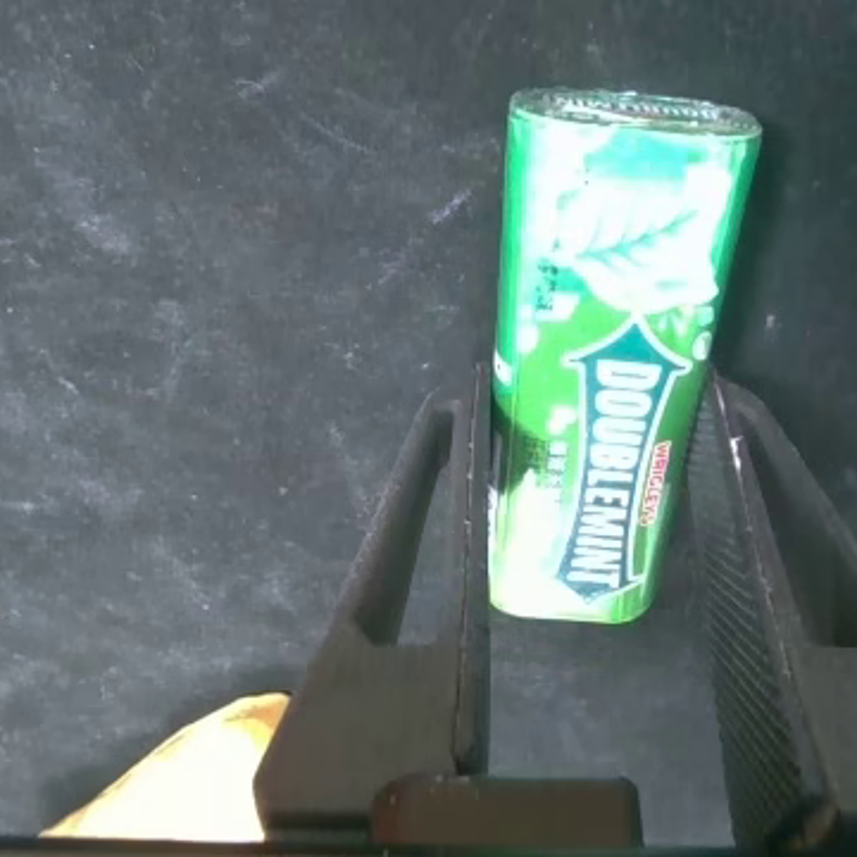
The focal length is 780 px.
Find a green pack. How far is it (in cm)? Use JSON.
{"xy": [627, 177], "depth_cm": 9.3}
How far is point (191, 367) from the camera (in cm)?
12.6
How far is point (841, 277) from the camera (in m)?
0.112
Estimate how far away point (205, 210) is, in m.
0.111
